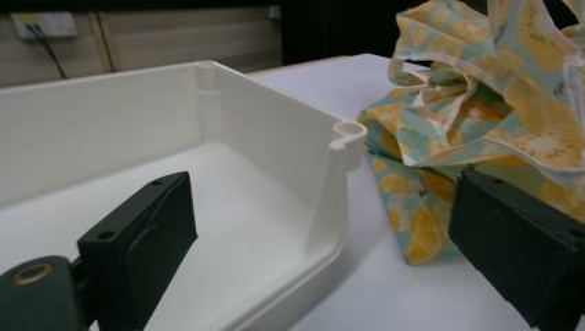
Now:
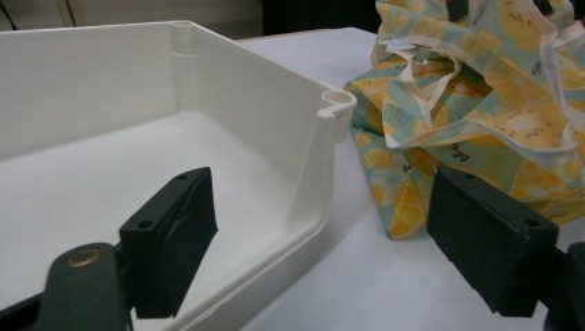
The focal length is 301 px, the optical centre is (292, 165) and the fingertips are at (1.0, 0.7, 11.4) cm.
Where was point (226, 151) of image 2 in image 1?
[246, 180]
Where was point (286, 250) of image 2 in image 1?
[304, 275]
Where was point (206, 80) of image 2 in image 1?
[228, 114]
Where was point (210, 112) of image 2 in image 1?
[232, 143]
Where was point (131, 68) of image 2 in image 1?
[161, 106]
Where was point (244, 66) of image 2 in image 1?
[263, 101]
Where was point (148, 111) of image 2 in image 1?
[175, 144]
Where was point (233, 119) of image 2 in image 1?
[253, 149]
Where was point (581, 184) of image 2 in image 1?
out of view
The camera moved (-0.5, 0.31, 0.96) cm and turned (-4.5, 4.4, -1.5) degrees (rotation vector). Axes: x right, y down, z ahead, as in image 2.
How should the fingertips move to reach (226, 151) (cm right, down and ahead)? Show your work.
Same point in image 1: (246, 180)
Lens distortion: small
Without the rotation = (246, 180) rotated by (4.5, -4.4, 1.5) degrees = (222, 155)
Disparity in x = 222 − 226 = -4 px, too small to triangulate
Depth by eye ≈ 25.6 cm
Right of the camera = (x − centre x) × depth ÷ focal length = (226 − 292) × 25.6 ÷ 301 = -5.6 cm
Down from the camera = (y − centre y) × depth ÷ focal length = (151 − 165) × 25.6 ÷ 301 = -1.2 cm
From the fingertips = (right, down, depth) − fingertips = (-5.6, -1.2, 25.6) − (1.0, 0.7, 11.4) = (-6.6, -1.9, 14.2) cm
Between the fingers? no
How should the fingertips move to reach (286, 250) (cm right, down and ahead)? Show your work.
Same point in image 1: (304, 275)
Lens distortion: small, but the parallax is too slight for a reliable depth
Depth by eye ≈ 14.7 cm
Right of the camera = (x − centre x) × depth ÷ focal length = (286 − 292) × 14.7 ÷ 301 = -0.3 cm
Down from the camera = (y − centre y) × depth ÷ focal length = (250 − 165) × 14.7 ÷ 301 = 4.2 cm
From the fingertips = (right, down, depth) − fingertips = (-0.3, 4.2, 14.7) − (1.0, 0.7, 11.4) = (-1.3, 3.5, 3.3) cm
Between the fingers? no
